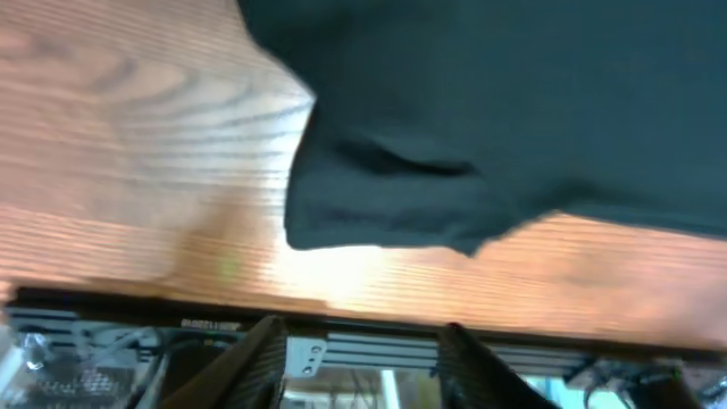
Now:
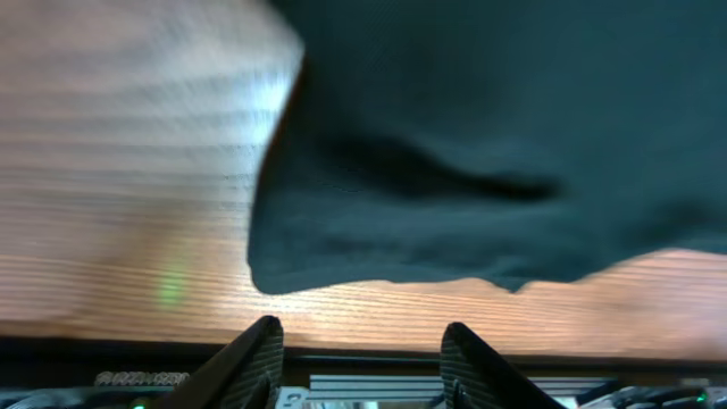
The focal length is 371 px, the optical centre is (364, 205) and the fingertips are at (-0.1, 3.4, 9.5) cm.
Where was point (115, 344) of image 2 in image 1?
[191, 304]
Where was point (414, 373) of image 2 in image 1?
[411, 338]
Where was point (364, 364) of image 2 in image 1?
[370, 330]
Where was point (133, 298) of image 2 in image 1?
[207, 263]
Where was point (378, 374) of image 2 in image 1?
[383, 336]
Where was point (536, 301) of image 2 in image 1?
[502, 273]
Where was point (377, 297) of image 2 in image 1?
[374, 265]
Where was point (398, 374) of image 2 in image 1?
[398, 338]
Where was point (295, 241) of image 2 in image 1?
[313, 211]
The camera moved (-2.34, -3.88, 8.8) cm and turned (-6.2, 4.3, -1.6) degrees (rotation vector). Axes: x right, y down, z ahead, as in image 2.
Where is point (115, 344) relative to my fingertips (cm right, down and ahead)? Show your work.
Same point in image 1: (191, 304)
Lens distortion: small
Corrected for the turn = (191, 304) rotated by (6.2, -4.3, 1.6) degrees = (158, 260)
Disparity in y = 260 - 344 = -84 px
Pixels from centre = 260 - 205 = 55 px
Depth = (focal length * move down - pixels from centre * move ahead) / disparity = (371 * (-3.88) - 55 * 8.8) / (-84) = (-1439.48 - 484) / (-84) = -1923.48 / (-84) = 22.9 cm
Right of the camera ≈ -15.6 cm
Down from the camera ≈ 8.7 cm
From the fingertips = (right, down, depth) - fingertips = (-15.6, 8.7, 22.9) - (-0.1, 3.4, 9.5) = (-15.5, 5.3, 13.4) cm
Would the fingertips close on that exact spot? no
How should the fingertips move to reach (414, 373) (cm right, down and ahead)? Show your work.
Same point in image 1: (411, 338)
Lens distortion: small
Corrected for the turn = (411, 338) rotated by (6.2, -4.3, 1.6) degrees = (379, 294)
Disparity in y = 294 - 373 = -79 px
Pixels from centre = 294 - 205 = 89 px
Depth = (focal length * move down - pixels from centre * move ahead) / disparity = (371 * (-3.88) - 89 * 8.8) / (-79) = (-1439.48 - 783.2) / (-79) = -2222.68 / (-79) = 28.1 cm
Right of the camera = (x - centre x) * depth / focal length = (414 - 364) * 28.1 / 371 = 3.8 cm
Down from the camera = (y - centre y) * depth / focal length = (373 - 205) * 28.1 / 371 = 12.7 cm
From the fingertips = (right, down, depth) - fingertips = (3.8, 12.7, 28.1) - (-0.1, 3.4, 9.5) = (3.9, 9.3, 18.6) cm
Would the fingertips close on that exact spot? no
